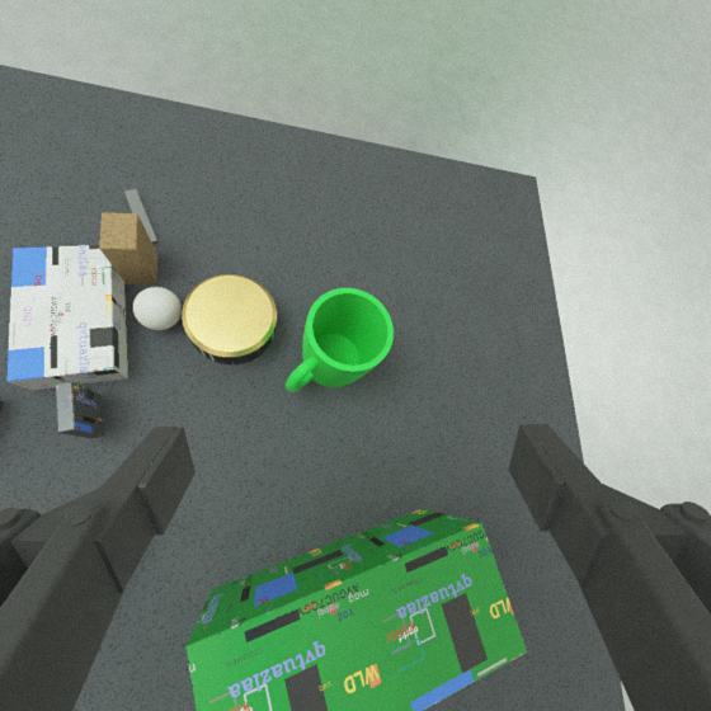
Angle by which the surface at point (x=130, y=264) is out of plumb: 0 deg
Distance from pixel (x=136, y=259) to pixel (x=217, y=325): 0.090 meters
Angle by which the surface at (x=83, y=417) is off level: 90 deg
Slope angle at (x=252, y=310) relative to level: 0 deg
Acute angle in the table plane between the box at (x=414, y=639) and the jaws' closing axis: 17 deg
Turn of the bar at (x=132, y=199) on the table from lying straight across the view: 64 deg
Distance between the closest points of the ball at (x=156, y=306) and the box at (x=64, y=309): 0.013 meters
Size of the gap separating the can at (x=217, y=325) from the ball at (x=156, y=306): 0.004 meters
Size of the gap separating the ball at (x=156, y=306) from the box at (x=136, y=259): 0.016 meters
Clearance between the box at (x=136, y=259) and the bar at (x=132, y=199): 0.008 meters
